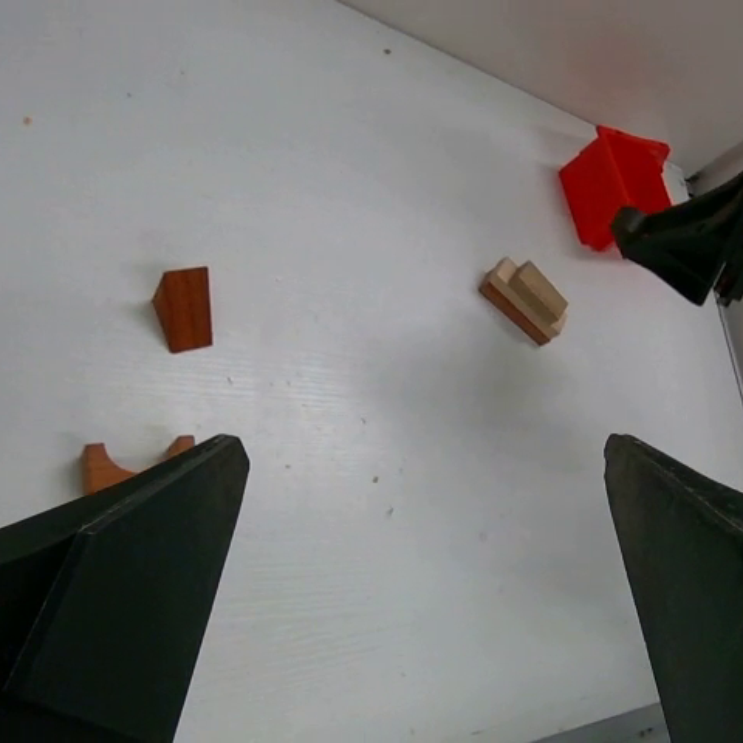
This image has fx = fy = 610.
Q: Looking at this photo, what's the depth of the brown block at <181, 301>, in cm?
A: approximately 39.3 centimetres
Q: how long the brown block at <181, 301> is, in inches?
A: approximately 2.2 inches
